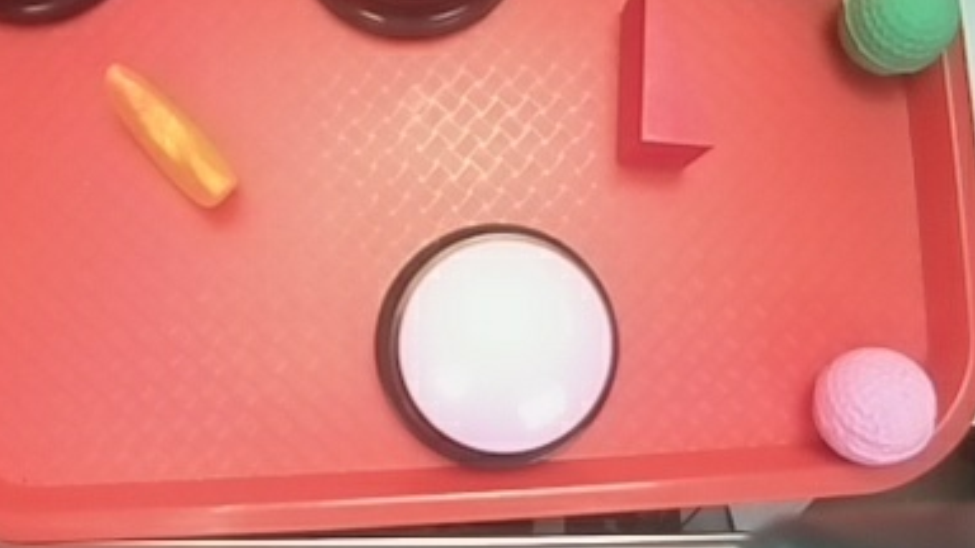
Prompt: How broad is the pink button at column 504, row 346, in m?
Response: 0.085m.

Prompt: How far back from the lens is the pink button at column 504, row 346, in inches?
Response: 11.3in.

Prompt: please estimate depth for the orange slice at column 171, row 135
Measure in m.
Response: 0.302m.

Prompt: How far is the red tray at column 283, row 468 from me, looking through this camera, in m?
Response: 0.312m.

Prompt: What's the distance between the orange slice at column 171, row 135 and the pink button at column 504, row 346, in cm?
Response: 14.2cm.

